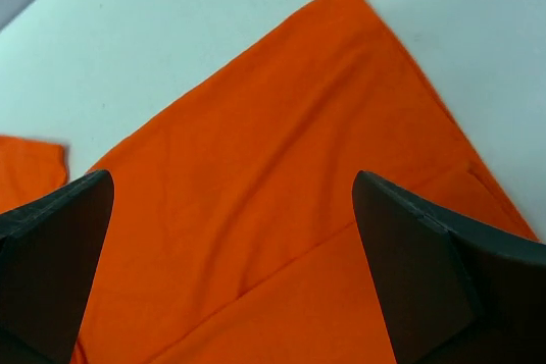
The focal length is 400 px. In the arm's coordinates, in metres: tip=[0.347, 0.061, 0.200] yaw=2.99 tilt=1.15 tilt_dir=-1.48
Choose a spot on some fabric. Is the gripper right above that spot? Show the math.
Fabric: at (233, 266)
Going straight down, the gripper lands at: (344, 195)
Error right in the picture: about -0.097 m
Error up in the picture: about -0.059 m
Picture right, in the arm's axes = (cos(yaw), sin(yaw)) = (cos(2.99), sin(2.99)) = (-0.989, 0.151)
Picture up, in the arm's axes = (-sin(yaw), cos(yaw)) = (-0.151, -0.989)
Move = error right * picture right + error up * picture up = -0.097 * (-0.989, 0.151) + (-0.059) * (-0.151, -0.989) = (0.105, 0.044) m
Goal = tip + move = (0.347, 0.061) + (0.105, 0.044) = (0.452, 0.105) m
Length of the move = sqrt(0.105^2 + 0.044^2) = 0.114 m
Lined up (within 0.02 m)? 0.114 >= 0.02, so no
